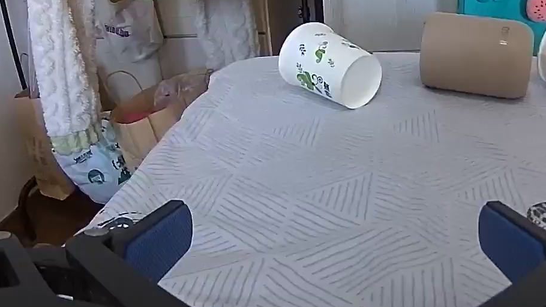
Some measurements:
How broad is the white cup?
57 mm
Estimate the physical length of the white cup from the picture.
100 mm
which of the grey patterned cloth and the white cup does the camera see from farther away
the white cup
